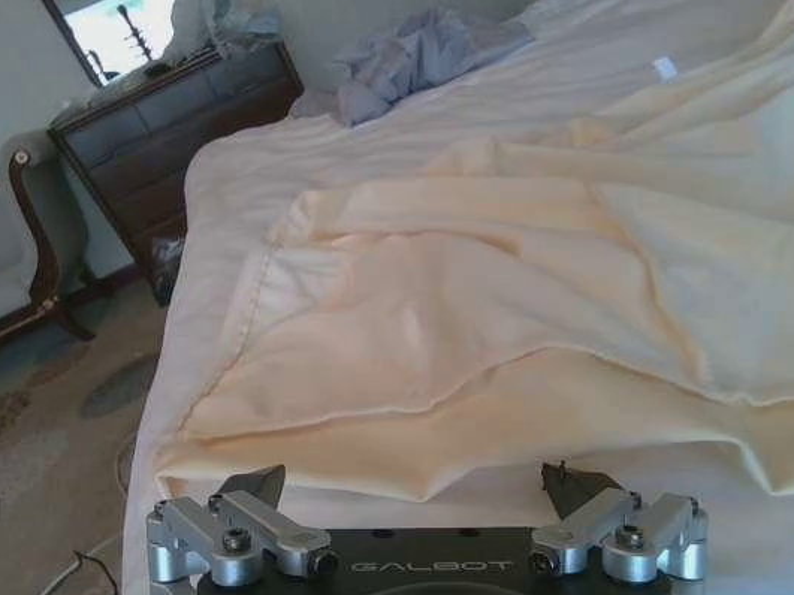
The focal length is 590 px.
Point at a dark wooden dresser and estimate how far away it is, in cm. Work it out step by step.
Pixel: (129, 147)
Opposite edges: (101, 204), (296, 73)
Apparent size = √((296 − 101)² + (204 − 73)²) = 235 px
Real size ≈ 112.7 cm
Distance = focal length × real size ÷ apparent size = 590 × 112.7 ÷ 235 = 282.9 cm
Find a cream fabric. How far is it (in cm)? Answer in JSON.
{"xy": [634, 278], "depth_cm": 25.0}
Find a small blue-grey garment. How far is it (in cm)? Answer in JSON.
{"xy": [437, 44], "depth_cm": 104.4}
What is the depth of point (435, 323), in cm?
29.4
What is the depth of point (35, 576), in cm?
137.7
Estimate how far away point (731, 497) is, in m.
0.189
